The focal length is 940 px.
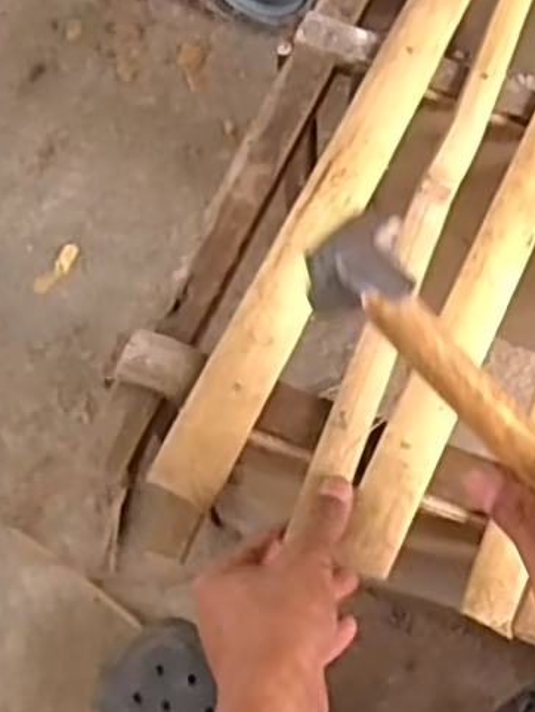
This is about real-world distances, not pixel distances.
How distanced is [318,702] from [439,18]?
0.445m

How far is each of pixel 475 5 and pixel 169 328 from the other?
1.013 feet

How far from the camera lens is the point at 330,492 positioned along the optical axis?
1.633 feet

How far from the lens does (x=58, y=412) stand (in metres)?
0.832

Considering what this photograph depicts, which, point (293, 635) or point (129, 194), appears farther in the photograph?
point (129, 194)

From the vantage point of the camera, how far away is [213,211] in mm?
595

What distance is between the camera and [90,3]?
1006mm

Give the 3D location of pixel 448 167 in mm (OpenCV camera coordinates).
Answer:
(114, -118, 582)

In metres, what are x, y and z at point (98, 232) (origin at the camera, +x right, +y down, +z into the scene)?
(-0.160, -0.117, 0.912)

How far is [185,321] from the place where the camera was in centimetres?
56.7

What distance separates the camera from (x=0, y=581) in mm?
773

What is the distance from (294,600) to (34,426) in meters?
0.456

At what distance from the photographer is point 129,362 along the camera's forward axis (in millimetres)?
540

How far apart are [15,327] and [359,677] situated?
0.434 m

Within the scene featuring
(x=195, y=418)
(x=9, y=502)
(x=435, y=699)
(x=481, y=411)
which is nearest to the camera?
(x=481, y=411)

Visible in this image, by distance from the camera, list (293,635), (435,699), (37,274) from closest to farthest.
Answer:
(293,635)
(435,699)
(37,274)

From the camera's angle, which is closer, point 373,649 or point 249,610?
point 249,610

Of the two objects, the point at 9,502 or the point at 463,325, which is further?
the point at 9,502

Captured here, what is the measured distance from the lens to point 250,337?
0.540 meters

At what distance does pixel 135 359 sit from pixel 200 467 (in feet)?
0.250

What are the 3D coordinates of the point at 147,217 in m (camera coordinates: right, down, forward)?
(-0.115, -0.133, 0.918)

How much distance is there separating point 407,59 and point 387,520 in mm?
309

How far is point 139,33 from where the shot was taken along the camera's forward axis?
0.997m
